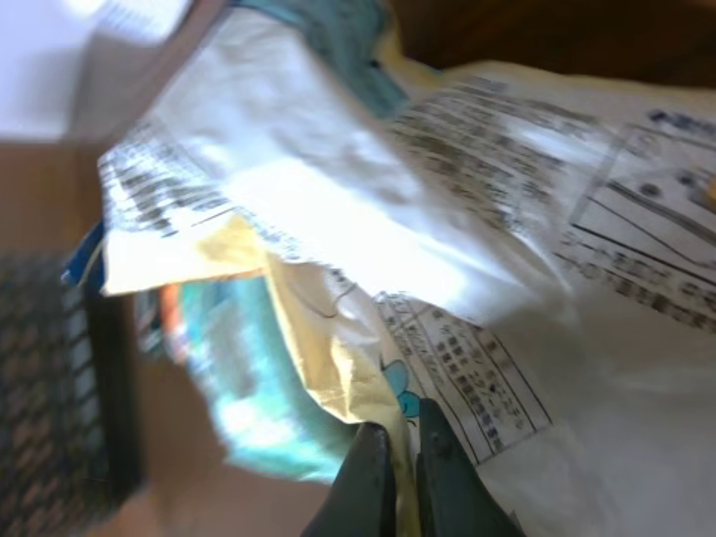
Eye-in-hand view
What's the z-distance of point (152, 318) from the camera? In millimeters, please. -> 385 mm
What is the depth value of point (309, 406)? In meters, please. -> 0.199 m
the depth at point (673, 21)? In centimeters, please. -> 9.2 cm
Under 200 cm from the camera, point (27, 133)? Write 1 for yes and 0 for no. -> 1
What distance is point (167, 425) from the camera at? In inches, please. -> 19.5 in
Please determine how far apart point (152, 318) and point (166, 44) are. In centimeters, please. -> 20.3 cm
